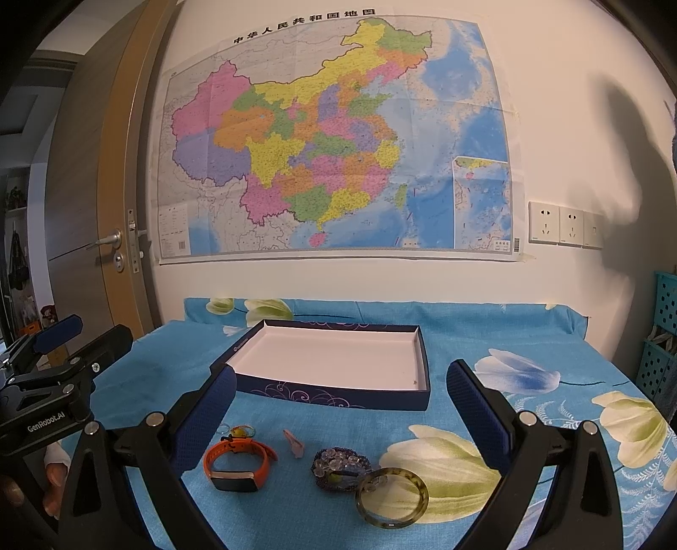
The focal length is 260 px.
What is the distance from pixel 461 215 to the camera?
0.458 meters

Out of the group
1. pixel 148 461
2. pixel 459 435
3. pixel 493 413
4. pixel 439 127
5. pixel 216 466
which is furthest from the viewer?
pixel 439 127

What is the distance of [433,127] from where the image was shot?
0.416m

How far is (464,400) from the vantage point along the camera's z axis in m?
0.087

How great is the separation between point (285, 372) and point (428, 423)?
0.218 metres

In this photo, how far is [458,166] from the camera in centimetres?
43.2

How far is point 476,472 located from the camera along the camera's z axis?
174mm

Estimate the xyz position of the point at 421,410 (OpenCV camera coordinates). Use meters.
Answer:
(0.098, 0.141, 0.278)

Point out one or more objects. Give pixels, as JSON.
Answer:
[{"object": "small ring", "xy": [223, 428]}]

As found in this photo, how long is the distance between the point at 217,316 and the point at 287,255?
0.794 ft

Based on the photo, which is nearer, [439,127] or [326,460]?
[326,460]

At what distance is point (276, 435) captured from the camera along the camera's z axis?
0.817 feet

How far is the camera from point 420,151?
43.7cm

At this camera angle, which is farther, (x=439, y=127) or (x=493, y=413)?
(x=439, y=127)

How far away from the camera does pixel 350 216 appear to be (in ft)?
1.647

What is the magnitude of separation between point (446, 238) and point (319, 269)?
0.270 meters

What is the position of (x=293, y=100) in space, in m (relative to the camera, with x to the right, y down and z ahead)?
(-0.102, -0.421, 0.449)

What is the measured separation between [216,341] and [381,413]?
0.350m
